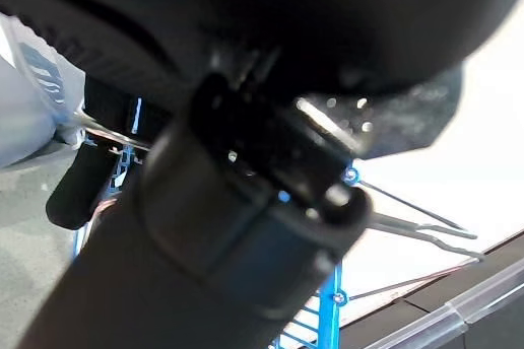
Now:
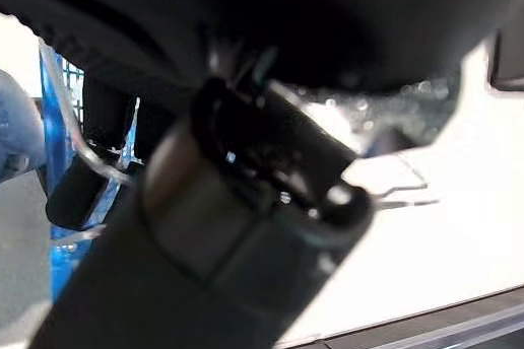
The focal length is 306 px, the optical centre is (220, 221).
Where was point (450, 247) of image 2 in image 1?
[513, 170]
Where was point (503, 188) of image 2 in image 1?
out of view
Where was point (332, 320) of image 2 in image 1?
[409, 275]
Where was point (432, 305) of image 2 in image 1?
[505, 236]
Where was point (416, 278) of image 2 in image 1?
[485, 211]
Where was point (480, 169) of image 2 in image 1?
out of view
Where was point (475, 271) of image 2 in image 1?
out of view
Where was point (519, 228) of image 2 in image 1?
out of view
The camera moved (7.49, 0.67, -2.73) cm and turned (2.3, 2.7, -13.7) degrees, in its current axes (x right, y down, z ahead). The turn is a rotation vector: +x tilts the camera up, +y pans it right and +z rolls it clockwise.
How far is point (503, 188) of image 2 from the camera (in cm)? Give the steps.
Same point in image 1: out of view, so can't triangulate
Estimated depth ≈ 75.5 cm
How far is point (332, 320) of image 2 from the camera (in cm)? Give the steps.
Same point in image 1: (409, 275)
Lens distortion: small
Corrected for the turn = (409, 275) rotated by (-2.3, -2.7, 13.7) degrees = (373, 327)
Disparity in x = 373 − 332 = 41 px
Pixels from centre = 373 − 220 = 153 px
Depth = (focal length × move right − pixels from centre × move ahead) ÷ disparity = (306 × 7.49 − 153 × (-2.73)) ÷ 41 = (2291.94 − (-417.69)) ÷ 41 = 2709.63 ÷ 41 = 66.1 cm
